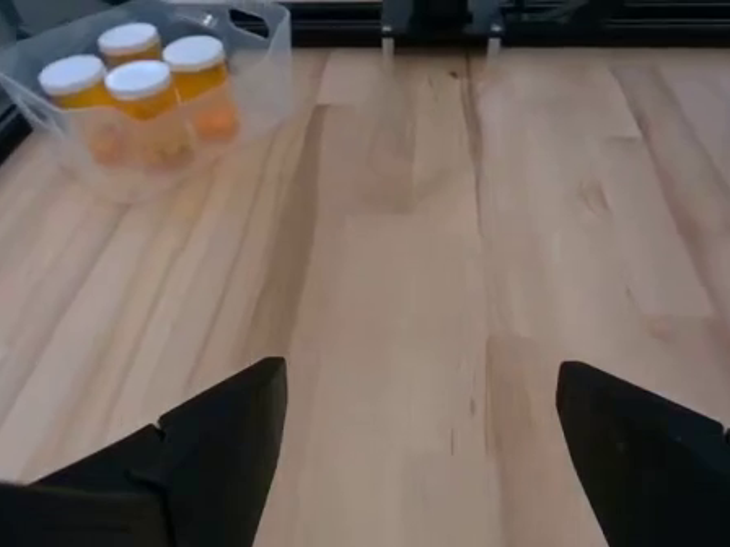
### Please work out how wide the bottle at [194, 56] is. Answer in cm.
around 3.8 cm

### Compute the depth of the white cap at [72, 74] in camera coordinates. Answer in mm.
around 384 mm

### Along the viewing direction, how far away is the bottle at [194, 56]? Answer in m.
around 0.397 m

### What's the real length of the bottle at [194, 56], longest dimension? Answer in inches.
around 3.3 in

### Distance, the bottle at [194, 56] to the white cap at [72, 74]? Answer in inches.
around 3.5 in

